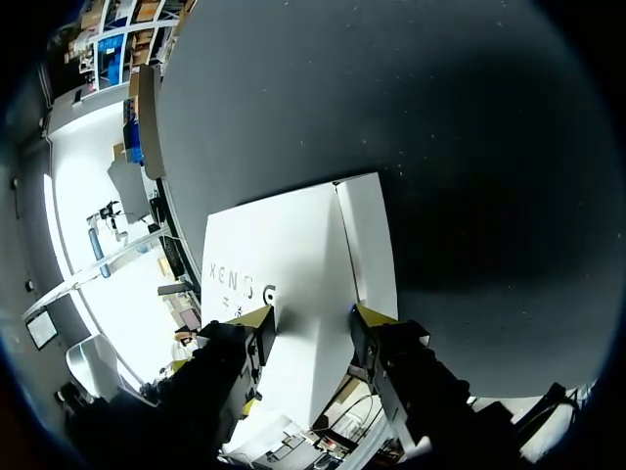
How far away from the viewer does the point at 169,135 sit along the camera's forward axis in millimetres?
405

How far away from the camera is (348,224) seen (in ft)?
0.33

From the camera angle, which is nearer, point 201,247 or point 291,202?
point 291,202

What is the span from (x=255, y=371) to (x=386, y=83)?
160mm

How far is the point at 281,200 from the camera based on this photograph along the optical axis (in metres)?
0.12

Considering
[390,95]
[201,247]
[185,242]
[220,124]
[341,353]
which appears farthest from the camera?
[185,242]

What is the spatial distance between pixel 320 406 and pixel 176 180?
586 mm

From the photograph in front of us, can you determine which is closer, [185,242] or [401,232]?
[401,232]

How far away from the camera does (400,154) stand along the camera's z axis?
10.0 cm

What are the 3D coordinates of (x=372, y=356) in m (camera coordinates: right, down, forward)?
(0.024, 0.051, 0.074)

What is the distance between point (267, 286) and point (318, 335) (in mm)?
47

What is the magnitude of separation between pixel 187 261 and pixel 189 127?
111.9 cm

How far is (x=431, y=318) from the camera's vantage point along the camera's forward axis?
4.76 inches

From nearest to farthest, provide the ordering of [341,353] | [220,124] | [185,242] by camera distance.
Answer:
1. [341,353]
2. [220,124]
3. [185,242]

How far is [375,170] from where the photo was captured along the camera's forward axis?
11.5 centimetres

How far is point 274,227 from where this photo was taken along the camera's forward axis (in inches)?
4.96

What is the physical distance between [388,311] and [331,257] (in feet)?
0.21

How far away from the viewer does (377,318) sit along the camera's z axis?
0.09 m

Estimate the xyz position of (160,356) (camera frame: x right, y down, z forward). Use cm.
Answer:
(-257.6, 202.0, 225.1)

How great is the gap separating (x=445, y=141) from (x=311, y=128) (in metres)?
0.09

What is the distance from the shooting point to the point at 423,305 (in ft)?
0.40

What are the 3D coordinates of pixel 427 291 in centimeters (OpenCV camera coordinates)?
(7.4, 3.7, 11.7)

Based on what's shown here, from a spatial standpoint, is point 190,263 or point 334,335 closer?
point 334,335
